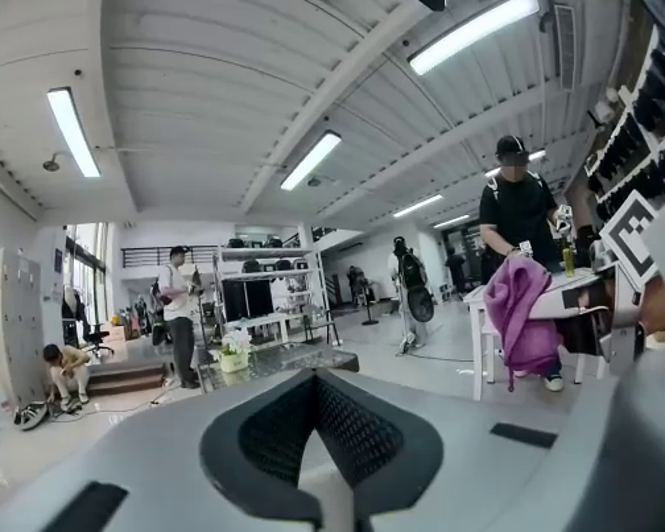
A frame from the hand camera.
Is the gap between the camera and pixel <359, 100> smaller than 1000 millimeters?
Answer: no
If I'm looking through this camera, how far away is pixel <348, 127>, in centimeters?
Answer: 229.5 centimeters
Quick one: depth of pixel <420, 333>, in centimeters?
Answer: 264.3 centimeters
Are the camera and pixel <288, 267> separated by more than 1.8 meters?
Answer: yes
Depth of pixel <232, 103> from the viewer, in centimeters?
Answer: 154.3 centimeters
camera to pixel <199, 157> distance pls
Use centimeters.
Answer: 210.4 centimeters
